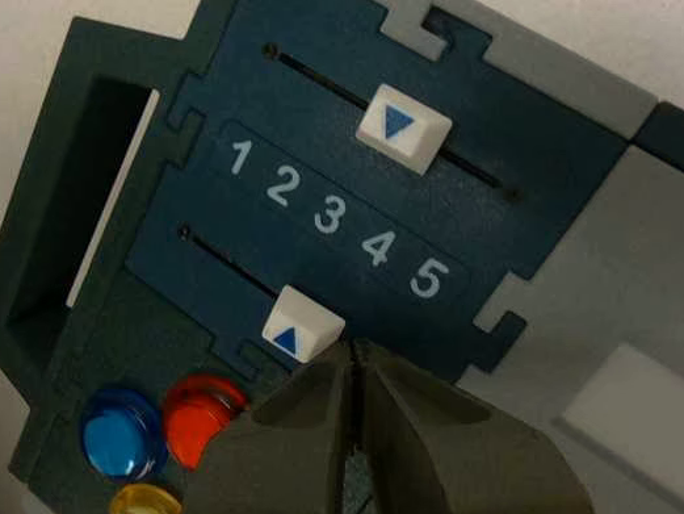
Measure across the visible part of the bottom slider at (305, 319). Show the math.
Actual size ≈ 1.5 cm
Edge pixels: (285, 352), (317, 302)
Size in pixels = √((317 − 285)² + (352 − 302)²) = 59 px
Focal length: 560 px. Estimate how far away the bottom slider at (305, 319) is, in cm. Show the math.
Depth = focal length × actual size ÷ size in pixels = 560 × 1.5 ÷ 59 = 14.2 cm
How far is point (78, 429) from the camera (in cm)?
18.6
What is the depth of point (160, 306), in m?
0.166
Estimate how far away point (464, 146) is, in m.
0.129
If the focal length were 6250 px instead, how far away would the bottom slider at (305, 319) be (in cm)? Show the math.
Depth = focal length × actual size ÷ size in pixels = 6250 × 1.5 ÷ 59 = 158.9 cm
